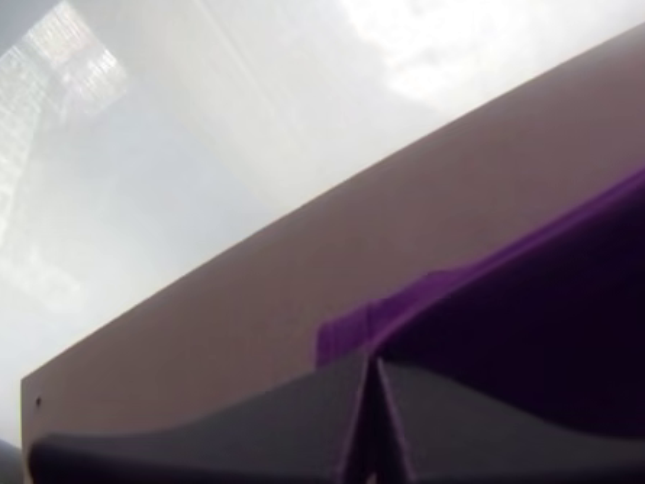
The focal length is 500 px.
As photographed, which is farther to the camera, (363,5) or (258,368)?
(363,5)

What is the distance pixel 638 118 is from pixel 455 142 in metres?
0.094

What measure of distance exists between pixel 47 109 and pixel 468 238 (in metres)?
0.309

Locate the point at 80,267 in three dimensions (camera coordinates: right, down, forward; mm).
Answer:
(-230, 24, 435)

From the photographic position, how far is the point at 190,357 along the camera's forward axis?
24.2 cm

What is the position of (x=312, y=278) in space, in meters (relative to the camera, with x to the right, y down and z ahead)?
(-0.005, 0.017, 0.235)

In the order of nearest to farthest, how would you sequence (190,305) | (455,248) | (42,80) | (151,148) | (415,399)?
(415,399) < (455,248) < (190,305) < (42,80) < (151,148)

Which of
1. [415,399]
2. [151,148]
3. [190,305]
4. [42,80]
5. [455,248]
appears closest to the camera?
[415,399]

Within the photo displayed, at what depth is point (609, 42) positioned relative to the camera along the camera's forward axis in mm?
230

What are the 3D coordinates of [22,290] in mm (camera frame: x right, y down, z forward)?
(-302, 49, 436)

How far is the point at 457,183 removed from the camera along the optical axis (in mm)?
227

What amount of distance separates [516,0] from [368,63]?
0.455 feet

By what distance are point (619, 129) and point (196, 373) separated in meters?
0.235

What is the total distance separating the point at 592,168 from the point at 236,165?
0.286m

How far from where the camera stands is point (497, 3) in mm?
359

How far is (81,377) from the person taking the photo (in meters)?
0.273

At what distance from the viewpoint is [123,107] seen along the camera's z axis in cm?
34.4

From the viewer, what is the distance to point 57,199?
0.379 meters

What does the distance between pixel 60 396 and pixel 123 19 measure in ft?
0.815

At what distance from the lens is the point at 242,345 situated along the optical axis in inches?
9.14

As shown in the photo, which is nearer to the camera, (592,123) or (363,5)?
(592,123)

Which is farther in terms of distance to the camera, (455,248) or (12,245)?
(12,245)

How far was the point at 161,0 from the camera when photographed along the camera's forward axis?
297mm
